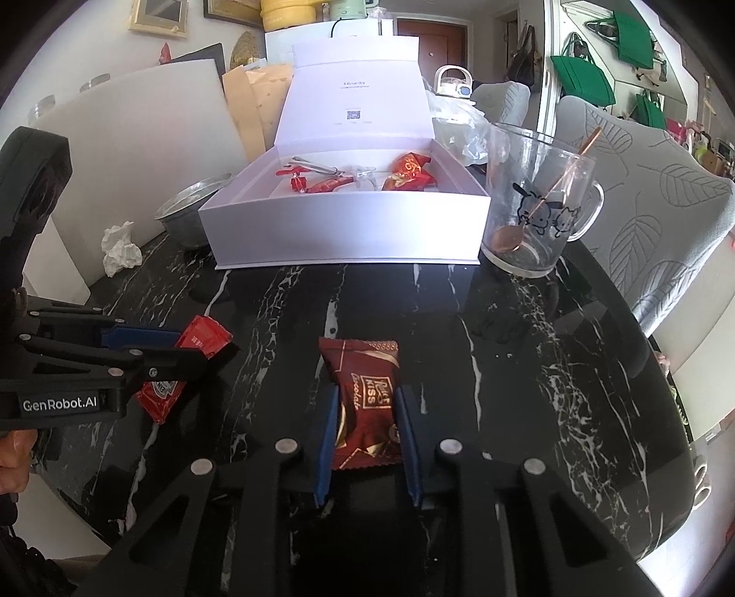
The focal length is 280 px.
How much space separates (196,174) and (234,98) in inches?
5.66

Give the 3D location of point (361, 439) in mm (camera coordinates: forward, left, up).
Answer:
(111, 2, -51)

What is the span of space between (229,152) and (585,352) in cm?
50.0

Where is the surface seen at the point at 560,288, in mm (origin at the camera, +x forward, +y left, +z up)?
(193, -161, 24)

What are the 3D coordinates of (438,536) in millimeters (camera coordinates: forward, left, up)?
(90, -31, -93)

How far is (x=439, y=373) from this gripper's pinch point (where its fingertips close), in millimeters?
44

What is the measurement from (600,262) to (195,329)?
50.5cm

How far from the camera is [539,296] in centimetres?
18.7

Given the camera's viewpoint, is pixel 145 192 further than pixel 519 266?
Yes

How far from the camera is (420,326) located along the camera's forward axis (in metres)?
0.172

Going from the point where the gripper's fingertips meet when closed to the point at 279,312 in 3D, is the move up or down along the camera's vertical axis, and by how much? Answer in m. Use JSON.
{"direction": "up", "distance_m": 0.040}

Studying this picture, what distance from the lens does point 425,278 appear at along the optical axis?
202 millimetres

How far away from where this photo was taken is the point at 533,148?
0.410 ft

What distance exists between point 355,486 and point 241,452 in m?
0.058

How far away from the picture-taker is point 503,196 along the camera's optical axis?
0.549ft

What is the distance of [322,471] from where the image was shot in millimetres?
71

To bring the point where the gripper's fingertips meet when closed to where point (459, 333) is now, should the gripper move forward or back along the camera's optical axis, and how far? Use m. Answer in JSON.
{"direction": "forward", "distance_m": 0.037}

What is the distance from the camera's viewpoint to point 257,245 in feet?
0.676

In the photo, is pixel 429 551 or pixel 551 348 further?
pixel 551 348

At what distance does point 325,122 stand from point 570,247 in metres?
0.354

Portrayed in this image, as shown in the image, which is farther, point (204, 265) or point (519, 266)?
point (204, 265)

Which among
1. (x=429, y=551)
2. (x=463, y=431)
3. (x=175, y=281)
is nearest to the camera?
(x=429, y=551)

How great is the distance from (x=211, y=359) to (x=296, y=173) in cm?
25.7

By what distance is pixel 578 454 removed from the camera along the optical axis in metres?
0.105

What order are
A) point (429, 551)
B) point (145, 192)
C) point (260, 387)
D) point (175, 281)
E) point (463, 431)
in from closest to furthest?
point (429, 551)
point (463, 431)
point (260, 387)
point (175, 281)
point (145, 192)

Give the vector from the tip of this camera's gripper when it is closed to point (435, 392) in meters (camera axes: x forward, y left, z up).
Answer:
(0.011, -0.035, -0.002)

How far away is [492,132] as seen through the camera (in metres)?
0.150
